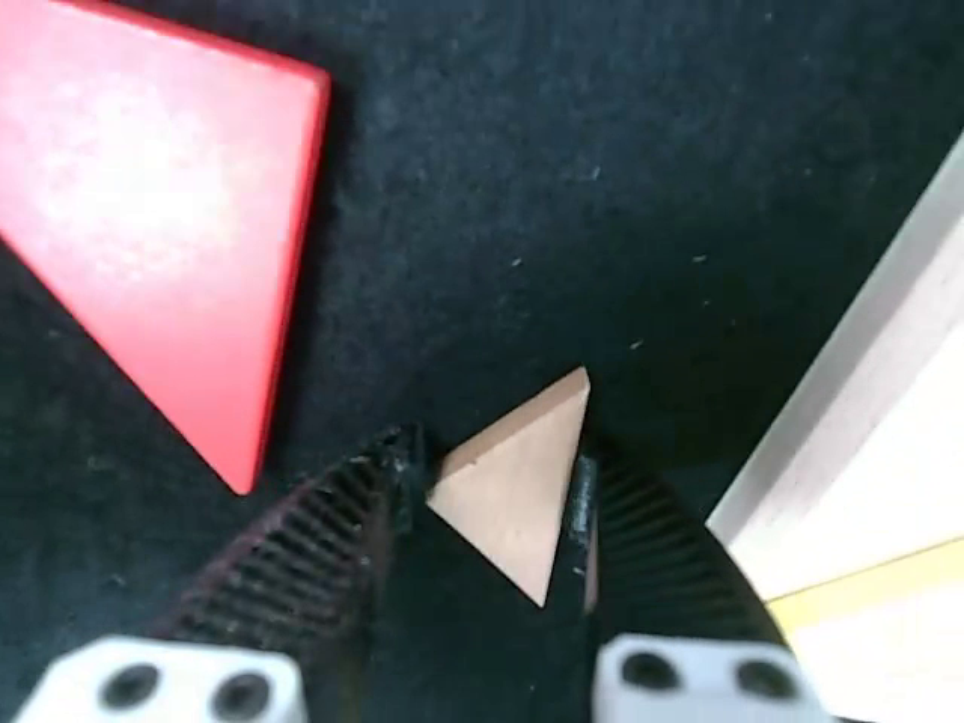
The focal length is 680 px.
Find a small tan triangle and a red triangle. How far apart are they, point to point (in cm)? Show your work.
Small tan triangle: pixel (512, 490), depth ≈ 11.9 cm
Red triangle: pixel (149, 195), depth ≈ 9.3 cm
Offset in the image plane ≈ 6.8 cm
Depth offset = 11.9 - 9.3 = 2.6 cm
Total distance = √(offset in the image plane² + depth offset²) = √(6.8² + 2.6²) = 7.3 cm
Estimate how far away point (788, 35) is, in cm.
8.8
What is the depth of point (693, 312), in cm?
10.7
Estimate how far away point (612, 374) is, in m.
0.113
